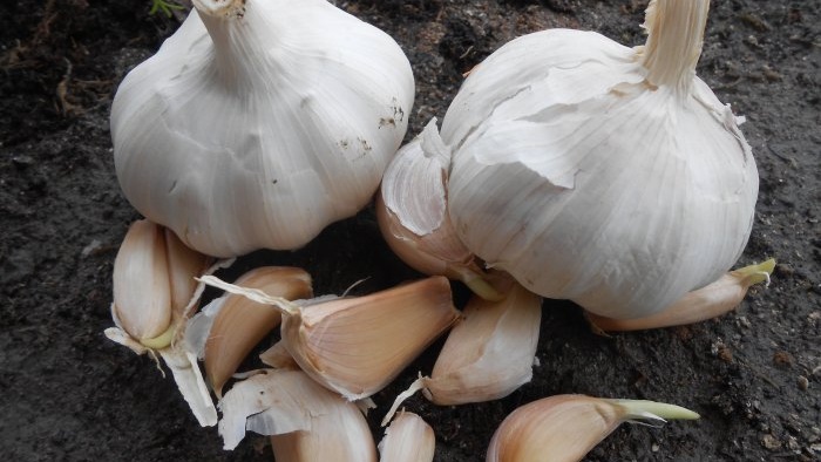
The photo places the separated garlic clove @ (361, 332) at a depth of 8.1 in.
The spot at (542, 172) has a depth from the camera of 7.6 in.
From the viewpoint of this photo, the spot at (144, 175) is 8.2 in away.
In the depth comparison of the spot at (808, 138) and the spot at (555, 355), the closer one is the spot at (555, 355).
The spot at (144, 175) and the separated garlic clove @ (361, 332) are 2.0 in apart.
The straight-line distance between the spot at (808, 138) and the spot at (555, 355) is 3.5 in.
